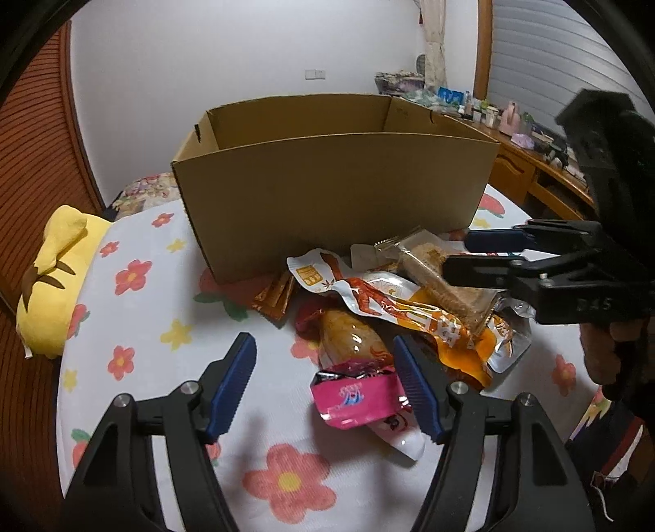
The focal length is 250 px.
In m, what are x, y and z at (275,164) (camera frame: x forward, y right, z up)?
(0.152, -0.033, 0.070)

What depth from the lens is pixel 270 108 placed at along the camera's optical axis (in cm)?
30.9

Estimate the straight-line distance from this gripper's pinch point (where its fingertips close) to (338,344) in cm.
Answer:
2.1

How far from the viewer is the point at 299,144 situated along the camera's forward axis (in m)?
0.15

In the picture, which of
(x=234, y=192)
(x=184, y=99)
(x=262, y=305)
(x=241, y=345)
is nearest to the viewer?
(x=241, y=345)

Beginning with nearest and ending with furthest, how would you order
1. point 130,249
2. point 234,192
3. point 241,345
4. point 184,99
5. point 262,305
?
point 241,345 → point 234,192 → point 262,305 → point 130,249 → point 184,99

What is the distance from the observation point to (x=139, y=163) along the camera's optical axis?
1470mm

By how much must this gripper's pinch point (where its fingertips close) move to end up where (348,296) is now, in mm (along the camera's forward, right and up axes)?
(36, 15, 18)

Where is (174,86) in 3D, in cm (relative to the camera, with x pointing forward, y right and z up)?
(120.1, -110.8, 135.1)

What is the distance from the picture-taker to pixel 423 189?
0.693 ft

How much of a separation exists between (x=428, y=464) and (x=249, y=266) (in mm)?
209

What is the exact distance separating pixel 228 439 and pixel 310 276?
0.13 m

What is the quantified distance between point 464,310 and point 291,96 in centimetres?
35.8

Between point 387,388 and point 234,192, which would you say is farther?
point 234,192

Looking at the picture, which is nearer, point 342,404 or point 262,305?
point 342,404

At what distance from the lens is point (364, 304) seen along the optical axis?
167 millimetres

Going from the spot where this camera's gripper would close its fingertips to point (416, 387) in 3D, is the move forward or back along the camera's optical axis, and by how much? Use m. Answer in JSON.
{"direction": "back", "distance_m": 0.051}

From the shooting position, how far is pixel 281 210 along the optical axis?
18.1cm

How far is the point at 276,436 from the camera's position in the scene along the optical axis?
133mm

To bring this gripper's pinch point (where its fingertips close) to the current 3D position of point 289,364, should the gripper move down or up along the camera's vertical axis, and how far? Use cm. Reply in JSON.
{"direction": "down", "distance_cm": 3.2}

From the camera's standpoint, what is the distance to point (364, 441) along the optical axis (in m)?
0.13

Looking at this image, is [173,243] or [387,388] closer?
[387,388]

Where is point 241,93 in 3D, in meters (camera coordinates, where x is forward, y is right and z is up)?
(1.476, -0.641, 1.346)

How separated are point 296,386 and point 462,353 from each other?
0.371 feet

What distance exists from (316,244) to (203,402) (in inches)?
6.69

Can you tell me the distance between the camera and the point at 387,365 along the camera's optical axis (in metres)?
0.14

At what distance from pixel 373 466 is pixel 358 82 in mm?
2379
